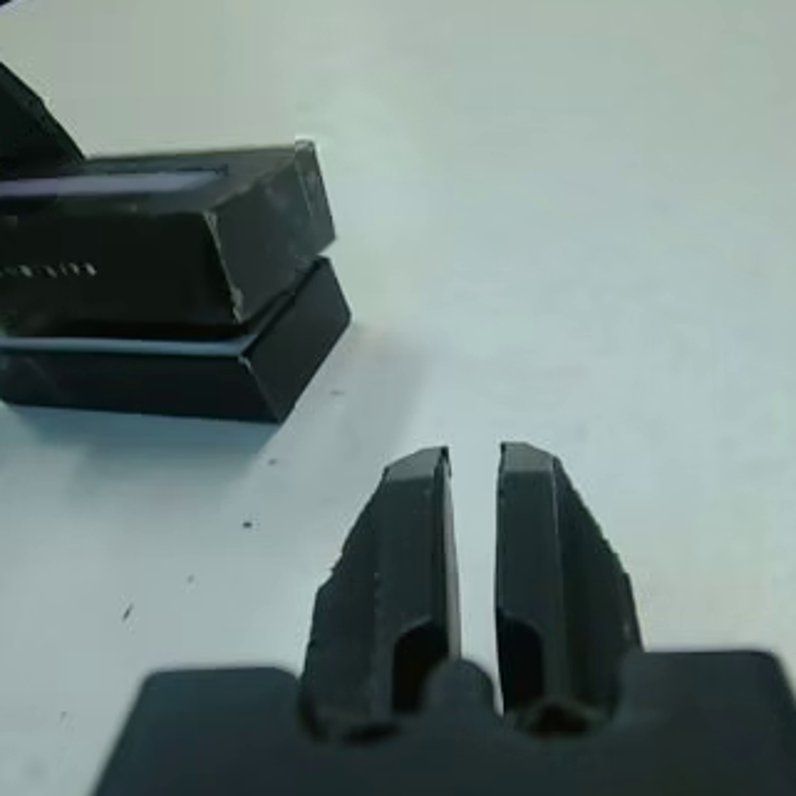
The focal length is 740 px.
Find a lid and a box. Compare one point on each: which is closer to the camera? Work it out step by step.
Lid: pixel (135, 231), depth: about 17.4 cm
Box: pixel (159, 363), depth: about 19.6 cm
Compare the depths: 17.4 < 19.6
Closer to the camera: lid
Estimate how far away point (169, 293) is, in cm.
18.1
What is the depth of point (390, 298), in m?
0.233
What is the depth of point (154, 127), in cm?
40.1
